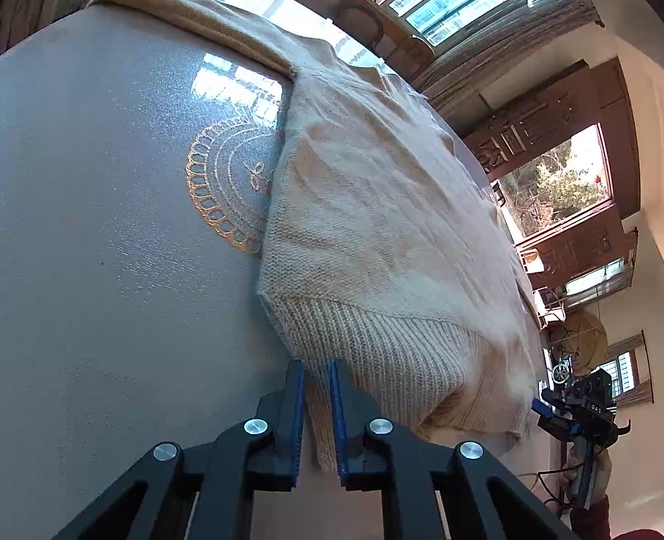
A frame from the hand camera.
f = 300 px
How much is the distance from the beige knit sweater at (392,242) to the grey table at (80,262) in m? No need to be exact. 0.18
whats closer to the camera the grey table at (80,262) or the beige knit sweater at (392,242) grey table
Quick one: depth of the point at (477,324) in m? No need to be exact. 0.20
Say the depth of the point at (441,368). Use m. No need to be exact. 0.14
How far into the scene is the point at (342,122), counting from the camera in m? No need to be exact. 0.23
